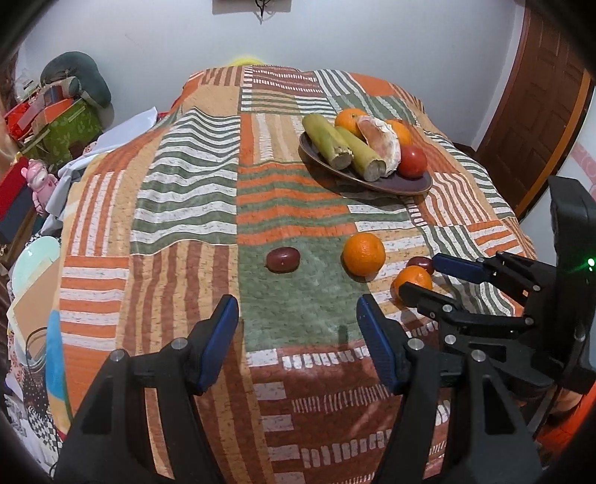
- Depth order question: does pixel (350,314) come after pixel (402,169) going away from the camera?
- Nope.
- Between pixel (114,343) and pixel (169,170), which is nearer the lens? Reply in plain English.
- The nearer one is pixel (114,343).
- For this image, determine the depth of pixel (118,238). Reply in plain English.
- Approximately 7.2 inches.
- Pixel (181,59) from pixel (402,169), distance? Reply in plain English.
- About 52.3 inches, straight-line.
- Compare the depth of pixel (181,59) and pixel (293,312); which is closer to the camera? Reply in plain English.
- Pretty sure it's pixel (293,312).
